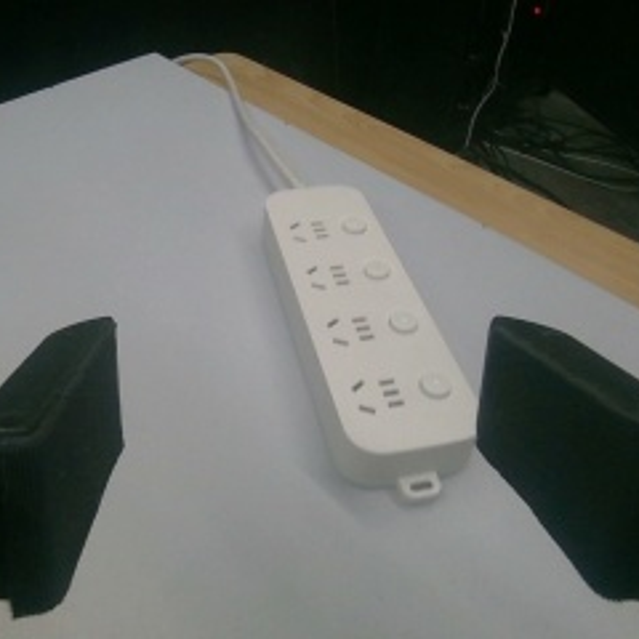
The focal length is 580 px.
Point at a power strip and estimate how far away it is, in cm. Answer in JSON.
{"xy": [392, 392], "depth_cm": 27.4}
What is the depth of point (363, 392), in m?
0.273
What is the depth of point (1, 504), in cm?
6.7
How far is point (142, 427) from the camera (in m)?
0.295
